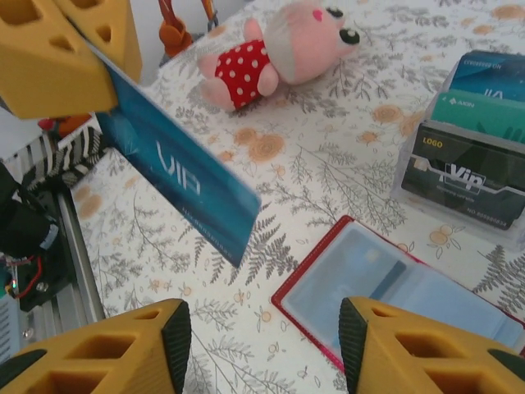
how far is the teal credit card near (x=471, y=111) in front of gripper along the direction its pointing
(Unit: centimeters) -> 19.0
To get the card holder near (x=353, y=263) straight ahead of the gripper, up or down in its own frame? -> down
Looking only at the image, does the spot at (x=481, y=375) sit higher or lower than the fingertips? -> lower
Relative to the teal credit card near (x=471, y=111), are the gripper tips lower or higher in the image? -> lower
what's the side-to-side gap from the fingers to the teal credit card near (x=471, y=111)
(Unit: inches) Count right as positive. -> 6.5
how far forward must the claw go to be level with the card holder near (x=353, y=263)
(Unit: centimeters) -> 14.7
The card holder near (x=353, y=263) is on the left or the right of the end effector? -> right
